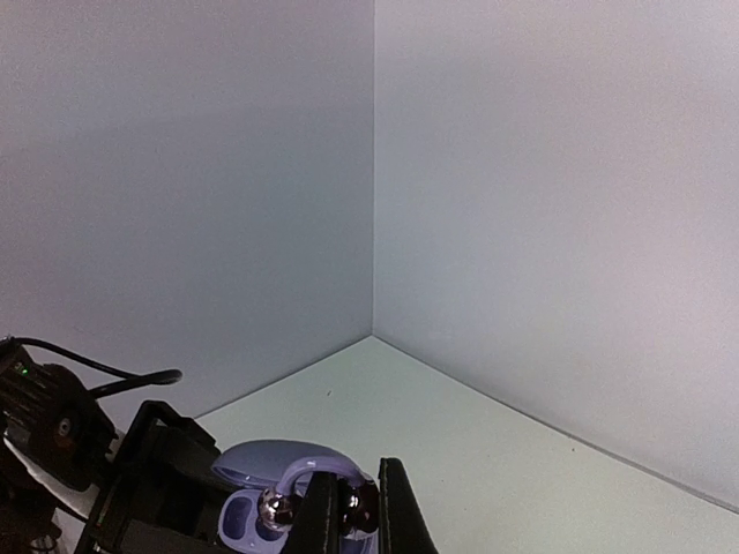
The camera's distance to the point at (282, 404) is greater than its distance to the point at (597, 121) by 22.7 centimetres.
The point at (625, 444) lies at roughly 51.4 centimetres from the camera.
In camera coordinates, the point at (152, 396) has a depth of 54.8 centimetres.
